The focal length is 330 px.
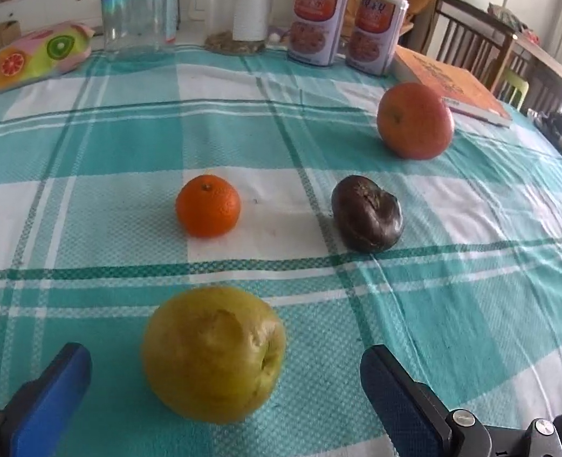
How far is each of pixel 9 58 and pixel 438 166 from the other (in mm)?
465

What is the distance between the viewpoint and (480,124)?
407mm

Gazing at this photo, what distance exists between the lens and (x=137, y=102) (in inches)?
10.27

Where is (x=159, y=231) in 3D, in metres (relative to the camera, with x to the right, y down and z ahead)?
(-0.066, 0.001, 0.172)

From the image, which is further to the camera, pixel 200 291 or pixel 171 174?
pixel 171 174

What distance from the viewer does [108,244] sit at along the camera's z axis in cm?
16.0

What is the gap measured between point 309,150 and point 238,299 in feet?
0.56

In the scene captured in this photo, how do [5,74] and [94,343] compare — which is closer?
[94,343]

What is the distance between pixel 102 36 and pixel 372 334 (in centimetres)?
41.7

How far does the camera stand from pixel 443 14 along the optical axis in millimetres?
1714

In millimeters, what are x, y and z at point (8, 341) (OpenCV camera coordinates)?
(-125, 52, 110)

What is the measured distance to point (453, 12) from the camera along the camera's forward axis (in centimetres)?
166.7

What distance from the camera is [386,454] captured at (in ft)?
0.39

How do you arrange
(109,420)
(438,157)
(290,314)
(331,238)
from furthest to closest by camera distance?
(438,157) → (331,238) → (290,314) → (109,420)

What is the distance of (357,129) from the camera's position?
11.49 inches

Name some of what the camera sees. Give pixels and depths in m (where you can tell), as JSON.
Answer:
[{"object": "orange book", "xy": [452, 89], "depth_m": 0.405}, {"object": "clear jar", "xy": [138, 16]}, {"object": "red apple", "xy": [416, 120], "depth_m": 0.241}, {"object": "dark purple mangosteen", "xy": [367, 213], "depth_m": 0.178}, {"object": "fruit-print packet", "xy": [34, 57], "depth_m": 0.257}, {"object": "yellow-green apple", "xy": [213, 352], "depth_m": 0.092}]

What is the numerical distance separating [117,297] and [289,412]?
0.10 m

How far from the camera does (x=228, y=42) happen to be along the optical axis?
1.191ft
